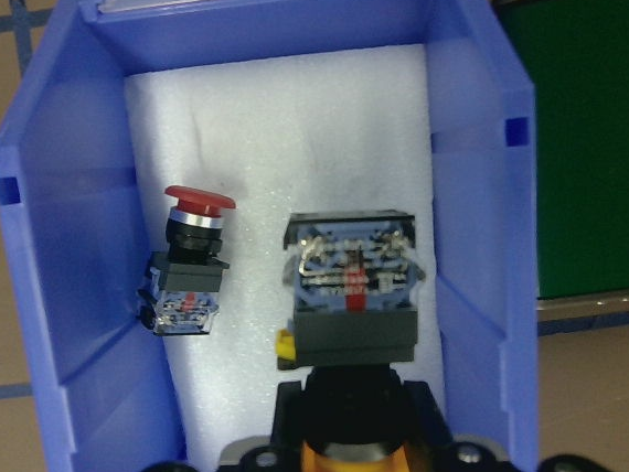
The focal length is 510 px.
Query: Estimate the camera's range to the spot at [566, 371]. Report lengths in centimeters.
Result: 34 cm
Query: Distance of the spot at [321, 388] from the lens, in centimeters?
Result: 14 cm
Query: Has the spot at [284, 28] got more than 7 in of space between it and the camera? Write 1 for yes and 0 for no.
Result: 1
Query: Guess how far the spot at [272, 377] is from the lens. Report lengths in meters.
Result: 0.31 m
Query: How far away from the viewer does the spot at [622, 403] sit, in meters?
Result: 0.35 m
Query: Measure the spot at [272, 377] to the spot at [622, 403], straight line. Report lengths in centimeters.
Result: 24 cm
